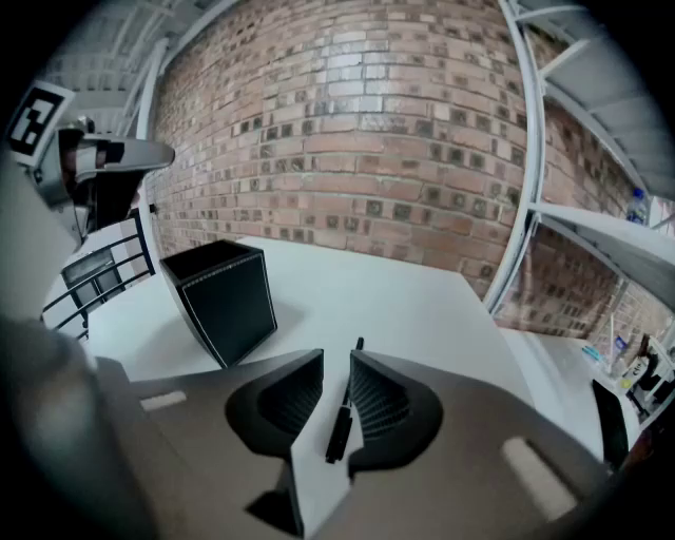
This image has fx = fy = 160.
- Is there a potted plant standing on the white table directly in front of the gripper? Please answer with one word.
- No
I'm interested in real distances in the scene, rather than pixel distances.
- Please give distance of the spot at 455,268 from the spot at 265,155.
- 74.1 centimetres
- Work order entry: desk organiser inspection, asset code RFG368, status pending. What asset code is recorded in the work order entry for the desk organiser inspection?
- Asset code RFG368
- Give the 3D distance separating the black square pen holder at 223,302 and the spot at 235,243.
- 7.9 centimetres
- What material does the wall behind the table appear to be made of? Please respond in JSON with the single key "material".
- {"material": "brick"}
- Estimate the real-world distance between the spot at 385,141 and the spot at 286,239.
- 45.7 centimetres
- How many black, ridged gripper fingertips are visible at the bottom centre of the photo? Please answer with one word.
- Two
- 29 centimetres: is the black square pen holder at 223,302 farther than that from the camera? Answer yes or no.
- No
